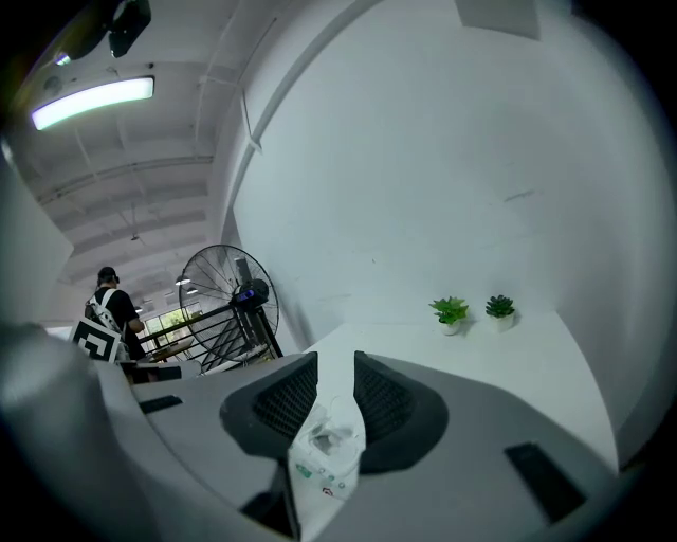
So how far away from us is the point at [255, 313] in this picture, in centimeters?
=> roughly 91.1 cm
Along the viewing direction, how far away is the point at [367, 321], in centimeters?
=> roughly 65.2 cm
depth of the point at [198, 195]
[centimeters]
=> roughly 249.7 cm
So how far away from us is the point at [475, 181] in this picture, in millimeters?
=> roughly 288 mm
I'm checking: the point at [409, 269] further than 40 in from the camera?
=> no
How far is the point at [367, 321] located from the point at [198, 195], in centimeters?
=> roughly 400.0 cm
